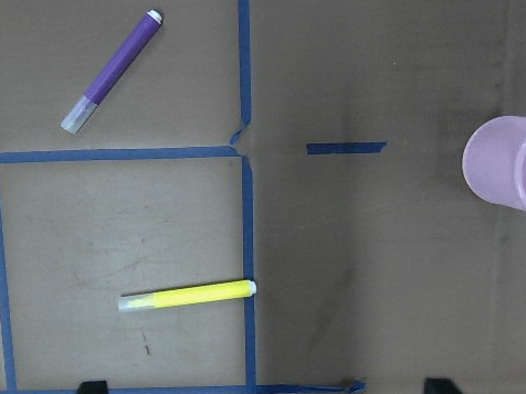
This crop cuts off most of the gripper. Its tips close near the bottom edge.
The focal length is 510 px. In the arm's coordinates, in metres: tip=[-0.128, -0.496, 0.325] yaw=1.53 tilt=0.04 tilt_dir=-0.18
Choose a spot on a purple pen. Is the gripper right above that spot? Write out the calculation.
Purple pen: at (150, 22)
Going straight down, the gripper lands at: (243, 211)
Error right in the picture ≈ -0.081 m
Error up in the picture ≈ 0.172 m
Picture right, in the arm's axes = (cos(yaw), sin(yaw)) = (cos(1.53), sin(1.53)) = (0.041, 0.999)
Picture up, in the arm's axes = (-sin(yaw), cos(yaw)) = (-0.999, 0.041)
Move = error right * picture right + error up * picture up = -0.081 * (0.041, 0.999) + 0.172 * (-0.999, 0.041) = (-0.175, -0.074) m
Target = tip + move = (-0.128, -0.496) + (-0.175, -0.074) = (-0.303, -0.570) m
Length of the move = sqrt((-0.175)^2 + (-0.074)^2) = 0.190 m
Lined up (within 0.02 m)? 0.190 >= 0.02, so no
